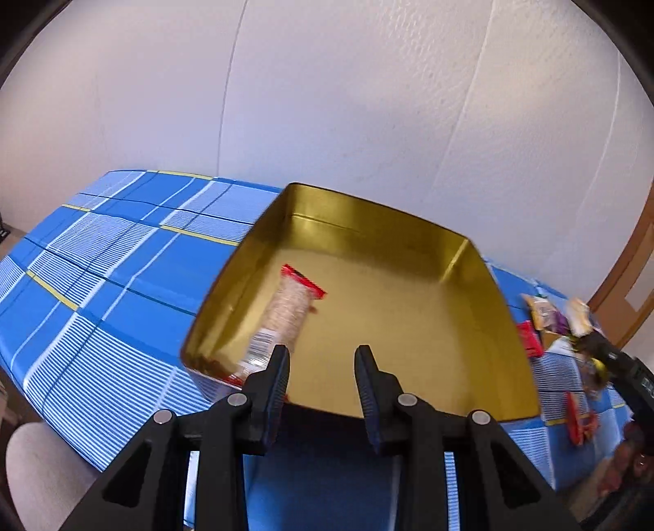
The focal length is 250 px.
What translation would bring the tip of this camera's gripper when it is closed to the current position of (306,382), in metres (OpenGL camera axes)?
(-0.011, -0.036, -0.038)

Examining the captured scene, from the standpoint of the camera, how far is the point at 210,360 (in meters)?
0.159

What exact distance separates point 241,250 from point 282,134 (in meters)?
0.268

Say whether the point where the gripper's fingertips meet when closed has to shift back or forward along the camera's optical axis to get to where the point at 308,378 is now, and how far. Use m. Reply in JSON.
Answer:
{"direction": "forward", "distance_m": 0.041}

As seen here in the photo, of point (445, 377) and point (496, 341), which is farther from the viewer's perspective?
point (496, 341)

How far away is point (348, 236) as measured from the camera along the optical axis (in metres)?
0.316

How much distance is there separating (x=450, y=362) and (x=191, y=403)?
0.724ft

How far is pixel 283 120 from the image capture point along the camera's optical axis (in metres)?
0.329

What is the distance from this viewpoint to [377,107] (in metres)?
0.298

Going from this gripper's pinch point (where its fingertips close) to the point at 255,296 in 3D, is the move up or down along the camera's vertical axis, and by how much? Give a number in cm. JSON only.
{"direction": "up", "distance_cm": 2.3}

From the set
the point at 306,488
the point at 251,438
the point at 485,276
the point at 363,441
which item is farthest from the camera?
the point at 485,276

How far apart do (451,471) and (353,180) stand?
1.340ft

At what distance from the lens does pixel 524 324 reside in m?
0.278

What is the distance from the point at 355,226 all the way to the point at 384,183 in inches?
4.86

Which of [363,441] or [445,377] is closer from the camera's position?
[363,441]

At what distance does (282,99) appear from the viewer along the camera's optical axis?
305 mm

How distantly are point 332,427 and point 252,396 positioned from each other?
0.312 ft

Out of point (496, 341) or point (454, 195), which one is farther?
point (454, 195)

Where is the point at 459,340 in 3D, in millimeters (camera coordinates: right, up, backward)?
(145, -60, -229)

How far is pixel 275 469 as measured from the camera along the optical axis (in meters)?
0.119

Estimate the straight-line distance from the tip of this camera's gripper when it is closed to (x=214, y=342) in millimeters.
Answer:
85

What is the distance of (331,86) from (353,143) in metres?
0.101

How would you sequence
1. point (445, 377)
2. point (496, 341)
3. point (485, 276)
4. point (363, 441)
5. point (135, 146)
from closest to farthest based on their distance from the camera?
point (363, 441) → point (445, 377) → point (496, 341) → point (485, 276) → point (135, 146)

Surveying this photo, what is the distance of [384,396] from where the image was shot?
0.078 metres

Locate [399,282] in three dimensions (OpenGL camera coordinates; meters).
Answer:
(0.087, 0.001, -0.273)

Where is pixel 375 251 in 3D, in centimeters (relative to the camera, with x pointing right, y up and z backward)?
(6.7, 4.0, -30.6)

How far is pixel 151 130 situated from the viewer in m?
0.334
